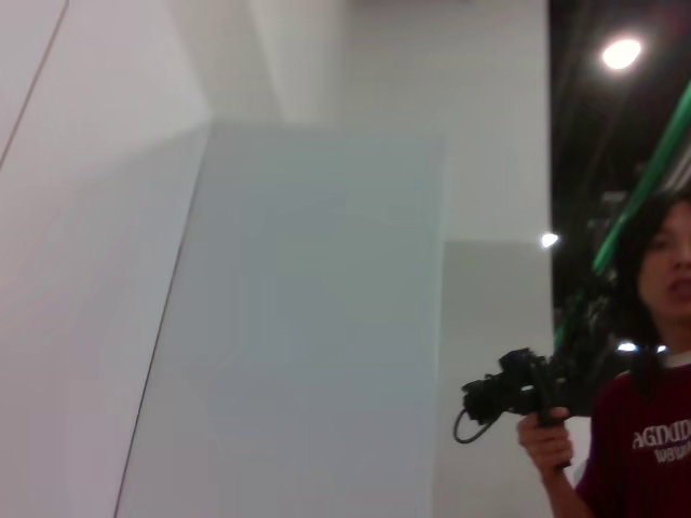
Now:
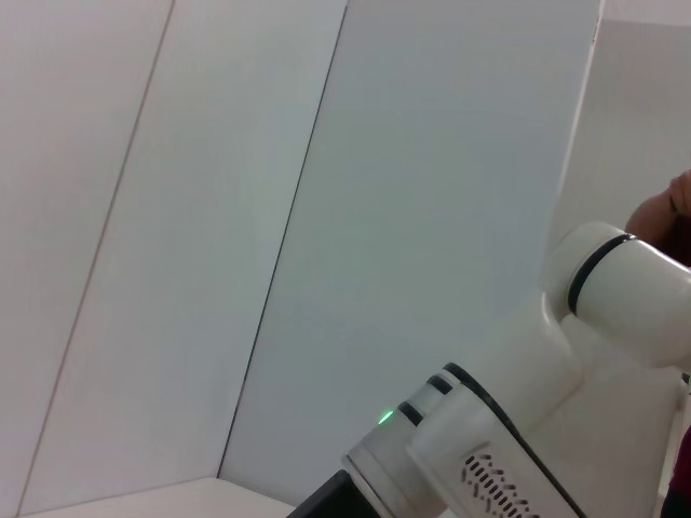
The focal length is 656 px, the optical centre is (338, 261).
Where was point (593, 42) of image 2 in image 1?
[441, 268]
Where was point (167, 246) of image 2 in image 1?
out of view
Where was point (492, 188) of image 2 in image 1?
[365, 429]
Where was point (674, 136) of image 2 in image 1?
[505, 341]
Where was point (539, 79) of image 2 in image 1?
[395, 307]
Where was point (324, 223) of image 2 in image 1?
[166, 495]
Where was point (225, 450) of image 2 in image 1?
out of view
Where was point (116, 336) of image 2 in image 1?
out of view
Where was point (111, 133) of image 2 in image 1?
out of view
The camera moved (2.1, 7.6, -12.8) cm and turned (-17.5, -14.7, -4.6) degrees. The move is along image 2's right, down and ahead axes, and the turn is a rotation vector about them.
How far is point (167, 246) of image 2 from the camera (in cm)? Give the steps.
Match in image 1: out of view, so can't triangulate
Estimated depth ≈ 78.0 cm
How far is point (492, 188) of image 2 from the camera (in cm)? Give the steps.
Match in image 1: (365, 429)
Lens distortion: small
Corrected for the turn = (365, 429) rotated by (17.5, 14.7, 4.6) degrees = (531, 235)
Parallax in y = 235 − 188 = 47 px
Pixels from centre = 235 − 261 = -26 px
Depth = (focal length × move down − pixels from centre × move ahead) ÷ parallax = (656 × 7.6 − (-26) × (-12.8)) ÷ 47 = (4985.6 − 332.8) ÷ 47 = 4652.8 ÷ 47 = 99.0 cm
